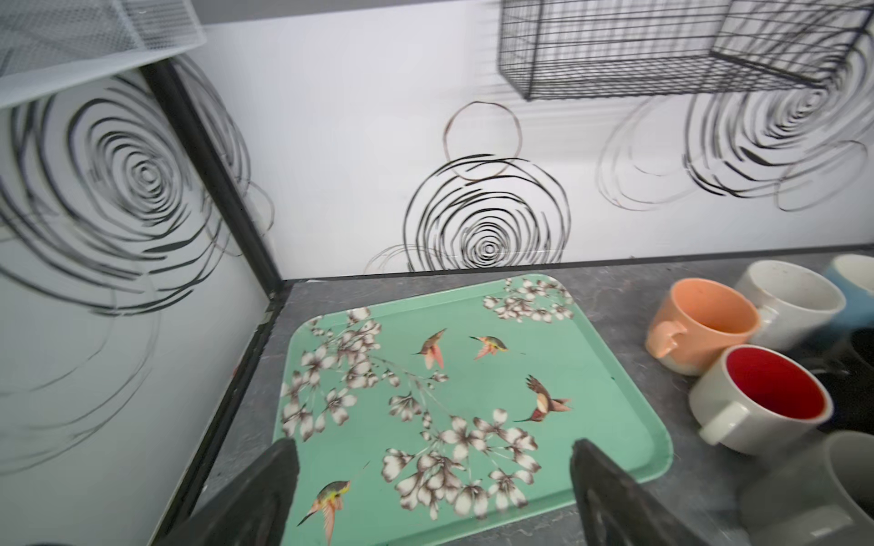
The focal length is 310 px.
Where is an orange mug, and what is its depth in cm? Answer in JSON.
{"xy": [708, 304], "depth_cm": 40.4}
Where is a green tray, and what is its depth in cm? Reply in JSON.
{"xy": [556, 349], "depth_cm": 44.5}
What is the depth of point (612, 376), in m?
0.41
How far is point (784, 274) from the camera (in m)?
0.41
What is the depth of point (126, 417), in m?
0.34
